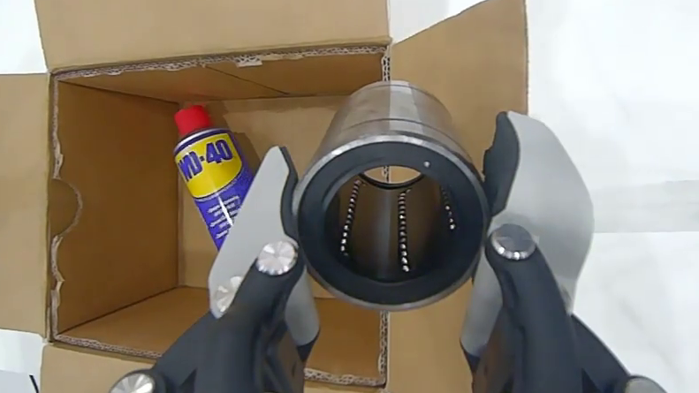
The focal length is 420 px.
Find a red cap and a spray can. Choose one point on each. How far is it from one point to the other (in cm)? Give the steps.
Red cap: at (192, 118), depth ≈ 42.6 cm
Spray can: at (208, 157), depth ≈ 40.9 cm
Offset in the image plane ≈ 4.6 cm
Depth offset = 42.6 − 40.9 = 1.7 cm
Total distance = √(offset in the image plane² + depth offset²) = √(4.6² + 1.7²) = 4.9 cm
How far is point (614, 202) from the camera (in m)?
0.39
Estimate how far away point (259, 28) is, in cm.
29.2
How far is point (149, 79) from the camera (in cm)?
36.4
